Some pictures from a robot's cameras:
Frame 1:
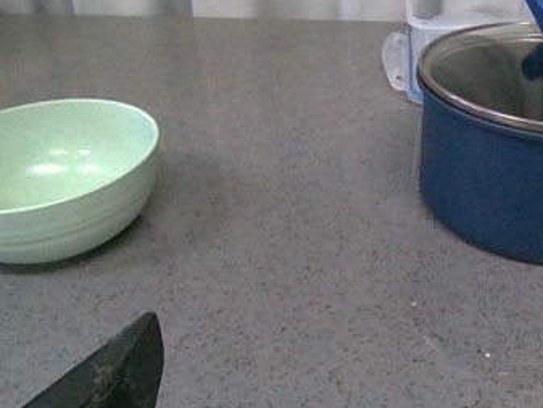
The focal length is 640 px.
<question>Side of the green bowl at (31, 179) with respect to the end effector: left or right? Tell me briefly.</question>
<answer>I'm going with left.</answer>
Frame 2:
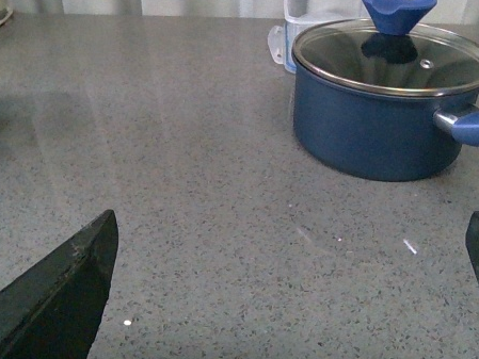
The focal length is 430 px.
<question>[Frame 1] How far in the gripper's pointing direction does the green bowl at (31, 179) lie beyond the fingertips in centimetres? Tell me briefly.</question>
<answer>28.4cm forward.</answer>
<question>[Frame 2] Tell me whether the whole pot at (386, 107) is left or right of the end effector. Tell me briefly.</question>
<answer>Easy: right.</answer>
